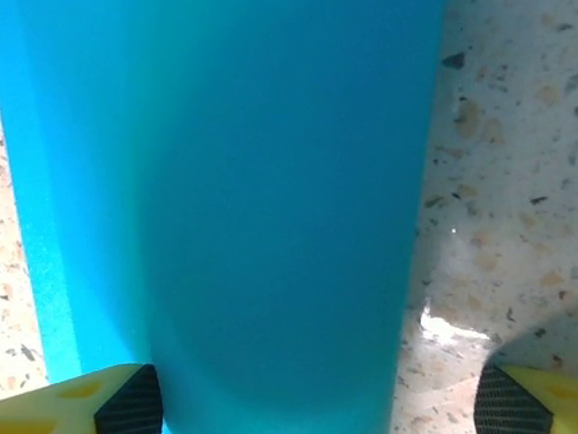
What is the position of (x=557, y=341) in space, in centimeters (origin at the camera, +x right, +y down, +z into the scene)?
(4.3, 2.0, 8.3)

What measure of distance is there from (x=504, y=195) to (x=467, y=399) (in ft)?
0.130

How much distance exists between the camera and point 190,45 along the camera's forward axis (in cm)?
8.4

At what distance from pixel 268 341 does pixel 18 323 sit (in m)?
0.074

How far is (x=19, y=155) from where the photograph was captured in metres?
0.112

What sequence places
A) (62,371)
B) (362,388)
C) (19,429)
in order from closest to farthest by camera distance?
(19,429) → (362,388) → (62,371)

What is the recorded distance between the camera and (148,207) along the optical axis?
9.9 centimetres

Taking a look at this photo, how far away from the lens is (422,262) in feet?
0.286

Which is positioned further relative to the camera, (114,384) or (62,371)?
(62,371)

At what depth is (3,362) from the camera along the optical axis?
14.5 cm

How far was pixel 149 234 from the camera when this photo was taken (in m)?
0.101

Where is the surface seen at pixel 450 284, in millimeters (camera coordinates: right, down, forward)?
(27, 11, 87)

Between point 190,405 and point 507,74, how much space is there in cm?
8.7

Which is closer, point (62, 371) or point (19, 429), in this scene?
point (19, 429)

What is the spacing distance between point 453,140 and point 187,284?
0.055m

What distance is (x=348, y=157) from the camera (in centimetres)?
8.2

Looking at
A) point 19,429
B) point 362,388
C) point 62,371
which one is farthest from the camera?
point 62,371

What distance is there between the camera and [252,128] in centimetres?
8.5

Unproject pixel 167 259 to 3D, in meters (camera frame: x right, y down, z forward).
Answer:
(-0.023, 0.008, 0.101)

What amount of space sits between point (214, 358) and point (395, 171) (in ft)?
0.169

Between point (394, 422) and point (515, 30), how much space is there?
2.92 inches

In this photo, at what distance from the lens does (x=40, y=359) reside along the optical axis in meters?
0.138
